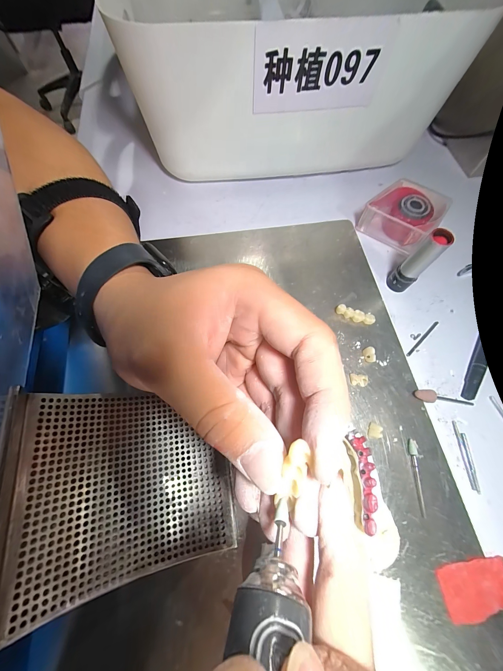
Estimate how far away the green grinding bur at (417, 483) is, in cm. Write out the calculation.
Endpoints: (411, 438), (422, 518)
Physical size ≈ 5.5 cm
Size in the image = sqrt((422 - 411)^2 + (518 - 438)^2) = 81 px
Focal length ≈ 250 px
Depth = focal length * physical size / size in the image = 250 * 5.5 / 81 = 17.0 cm
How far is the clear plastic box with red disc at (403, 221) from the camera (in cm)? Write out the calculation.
Endpoints: (370, 199), (432, 230)
Physical size ≈ 6.7 cm
Size in the image = sqrt((432 - 370)^2 + (230 - 199)^2) = 69 px
Depth = focal length * physical size / size in the image = 250 * 6.7 / 69 = 24.3 cm
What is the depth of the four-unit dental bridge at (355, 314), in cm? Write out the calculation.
Endpoints: (335, 309), (375, 322)
Physical size ≈ 3.6 cm
Size in the image = sqrt((375 - 335)^2 + (322 - 309)^2) = 42 px
Depth = focal length * physical size / size in the image = 250 * 3.6 / 42 = 21.4 cm
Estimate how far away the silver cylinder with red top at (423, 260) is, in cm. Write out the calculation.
Endpoints: (389, 289), (450, 231)
Physical size ≈ 6.8 cm
Size in the image = sqrt((450 - 389)^2 + (289 - 231)^2) = 84 px
Depth = focal length * physical size / size in the image = 250 * 6.8 / 84 = 20.2 cm
